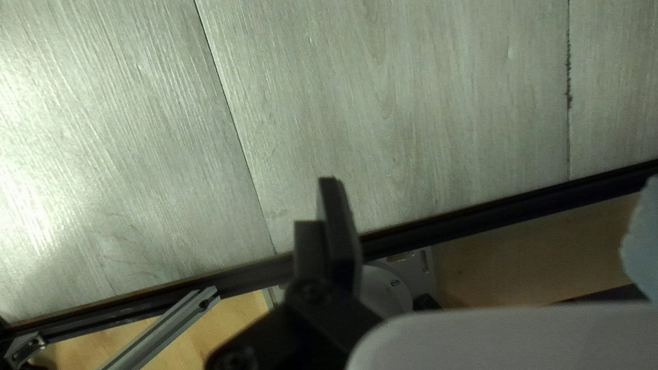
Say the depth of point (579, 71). Estimated at 480 millimetres.
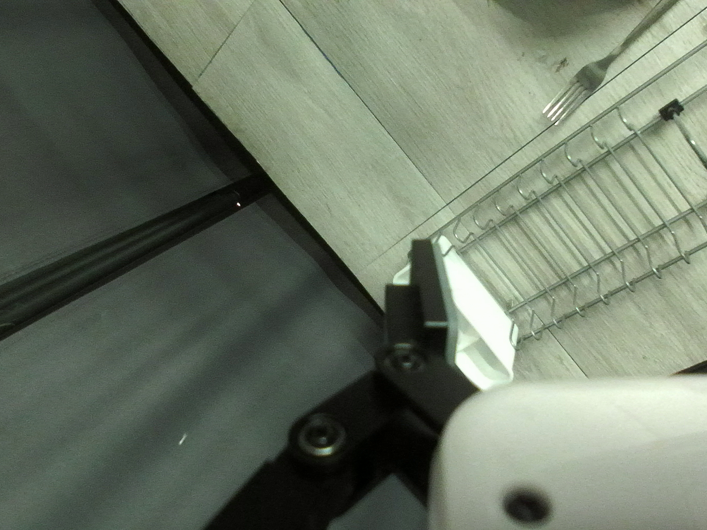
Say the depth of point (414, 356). Estimated at 106 millimetres.
